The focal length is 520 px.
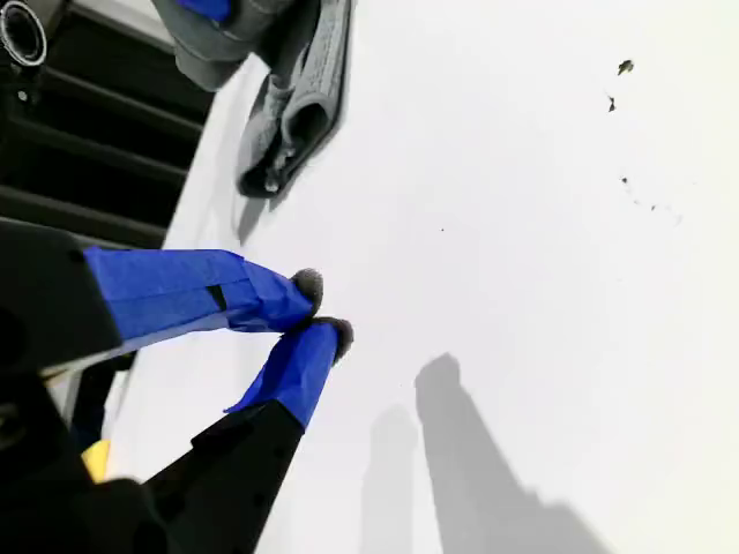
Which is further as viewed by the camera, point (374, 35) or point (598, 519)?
point (374, 35)

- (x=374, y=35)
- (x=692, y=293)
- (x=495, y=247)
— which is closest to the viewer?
(x=692, y=293)

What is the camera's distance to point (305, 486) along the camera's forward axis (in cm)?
20.8

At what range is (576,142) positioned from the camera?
0.425 feet

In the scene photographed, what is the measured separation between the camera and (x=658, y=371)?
0.10 meters

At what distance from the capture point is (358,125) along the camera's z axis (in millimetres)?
248

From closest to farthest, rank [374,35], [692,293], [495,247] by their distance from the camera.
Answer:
1. [692,293]
2. [495,247]
3. [374,35]

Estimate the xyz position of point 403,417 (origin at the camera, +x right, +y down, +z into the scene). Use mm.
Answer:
(10, 45, 167)

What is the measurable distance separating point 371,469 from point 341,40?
23.0 cm

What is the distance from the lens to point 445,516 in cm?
14.4

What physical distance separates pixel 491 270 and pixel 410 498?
7.2cm

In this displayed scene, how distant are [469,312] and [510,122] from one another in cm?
5.6

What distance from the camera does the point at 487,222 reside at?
0.15 metres

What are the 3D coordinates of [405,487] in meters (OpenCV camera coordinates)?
(0.010, 0.064, 0.160)

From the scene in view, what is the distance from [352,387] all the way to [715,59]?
146 mm

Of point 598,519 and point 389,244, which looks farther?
point 389,244

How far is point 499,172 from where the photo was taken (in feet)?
0.50

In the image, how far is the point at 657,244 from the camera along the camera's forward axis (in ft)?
0.35

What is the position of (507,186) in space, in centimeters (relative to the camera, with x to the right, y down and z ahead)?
(3.8, -2.6, 14.8)

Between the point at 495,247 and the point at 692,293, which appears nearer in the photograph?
the point at 692,293

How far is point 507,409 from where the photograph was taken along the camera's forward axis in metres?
0.13

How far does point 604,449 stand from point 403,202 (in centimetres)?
11.3
